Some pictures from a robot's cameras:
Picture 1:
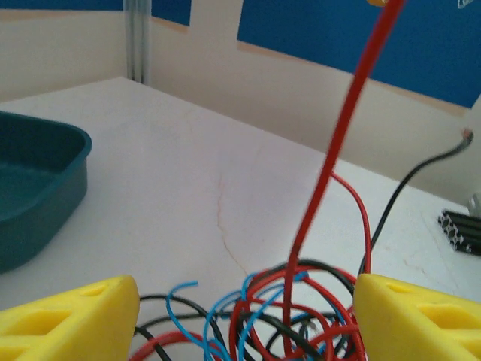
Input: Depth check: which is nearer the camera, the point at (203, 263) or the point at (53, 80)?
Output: The point at (203, 263).
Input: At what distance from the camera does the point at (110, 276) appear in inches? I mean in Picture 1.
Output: 9.7 inches.
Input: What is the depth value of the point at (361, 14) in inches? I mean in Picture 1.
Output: 18.3 inches.
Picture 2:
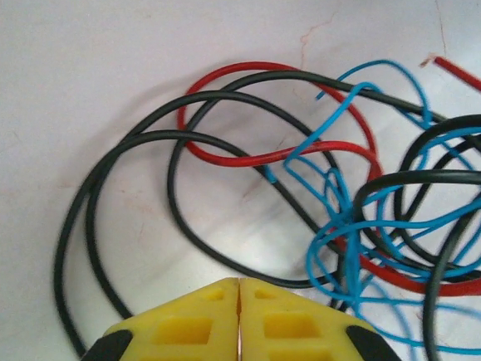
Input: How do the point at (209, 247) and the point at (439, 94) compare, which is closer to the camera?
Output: The point at (209, 247).
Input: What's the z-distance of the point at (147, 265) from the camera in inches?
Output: 4.4 inches.
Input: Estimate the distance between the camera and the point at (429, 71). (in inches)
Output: 7.4 inches.
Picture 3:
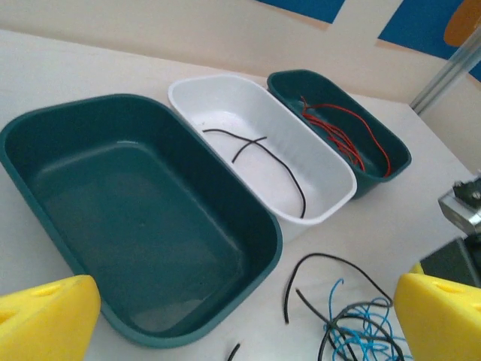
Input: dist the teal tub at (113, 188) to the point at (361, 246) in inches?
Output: 12.3 inches.
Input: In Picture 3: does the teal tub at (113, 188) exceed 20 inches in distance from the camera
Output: No.
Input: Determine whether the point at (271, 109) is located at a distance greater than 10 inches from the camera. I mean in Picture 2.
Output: No.
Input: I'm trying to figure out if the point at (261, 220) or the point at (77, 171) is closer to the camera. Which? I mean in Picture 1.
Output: The point at (77, 171).
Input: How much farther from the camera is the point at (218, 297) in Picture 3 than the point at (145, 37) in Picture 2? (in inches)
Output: 6.0 inches.
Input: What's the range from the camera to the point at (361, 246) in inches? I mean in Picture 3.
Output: 15.3 inches.
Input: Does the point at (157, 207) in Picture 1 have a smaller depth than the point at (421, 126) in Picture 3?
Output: Yes.
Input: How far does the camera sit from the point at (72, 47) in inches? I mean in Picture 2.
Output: 4.3 inches.
